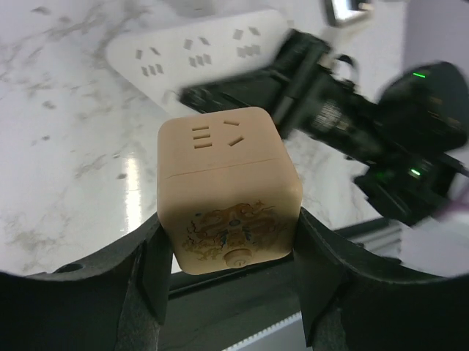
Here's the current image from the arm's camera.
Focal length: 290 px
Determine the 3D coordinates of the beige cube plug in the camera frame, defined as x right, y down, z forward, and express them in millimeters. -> (-3, 5, 103)
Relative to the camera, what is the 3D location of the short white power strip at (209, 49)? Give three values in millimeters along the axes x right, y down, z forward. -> (-24, -106, 238)
